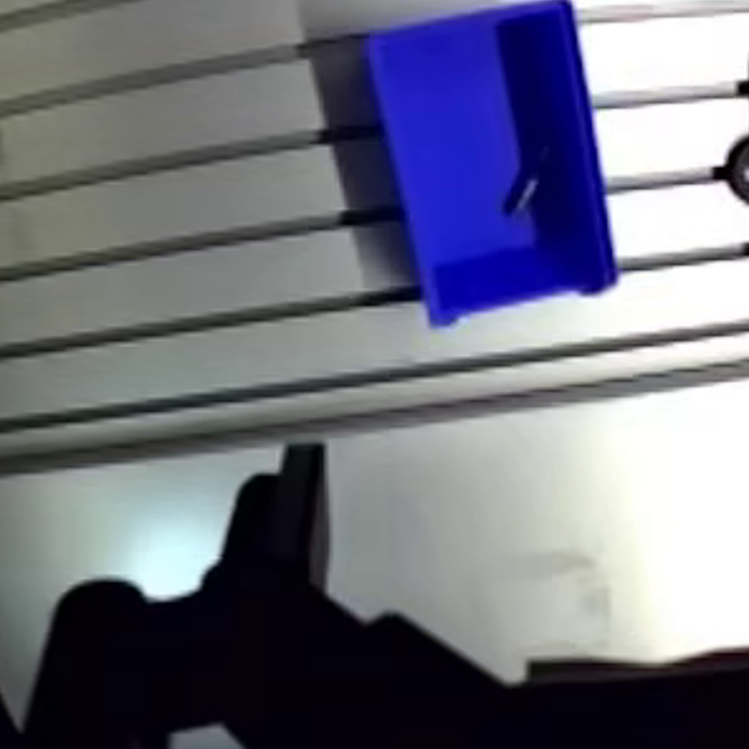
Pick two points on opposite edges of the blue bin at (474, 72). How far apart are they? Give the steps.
True size ≈ 16.0 cm
Opposite edges: (467, 17), (523, 300)
Size in pixels = √((523 - 467)² + (300 - 17)²) = 288 px
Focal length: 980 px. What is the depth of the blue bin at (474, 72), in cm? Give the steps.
Distance = focal length · true size / size in pixels = 980 · 16.0 / 288 = 54.4 cm
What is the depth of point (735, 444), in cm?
60.7
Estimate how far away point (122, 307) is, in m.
0.57
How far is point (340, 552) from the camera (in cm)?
63.1
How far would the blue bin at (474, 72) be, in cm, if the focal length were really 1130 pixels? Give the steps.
Distance = focal length · true size / size in pixels = 1130 · 16.0 / 288 = 62.8 cm
